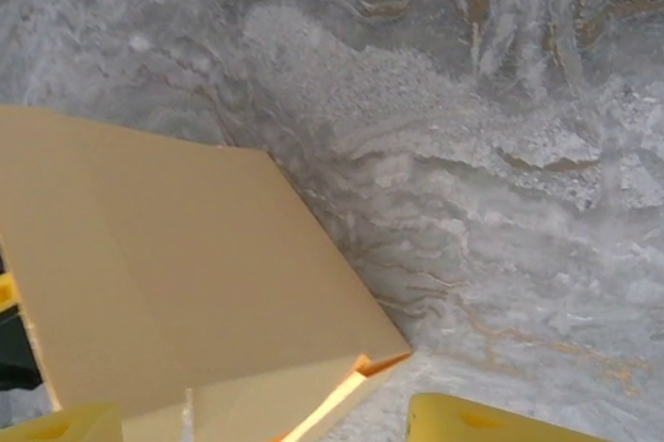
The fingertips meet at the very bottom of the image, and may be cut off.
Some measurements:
**how far till the fingertips are even with the box at (x=170, y=270)**
approximately 11.7 centimeters

**Relative to the gripper, how far over to the left or right is the box at (x=170, y=270)?**
left by 3.4 centimeters

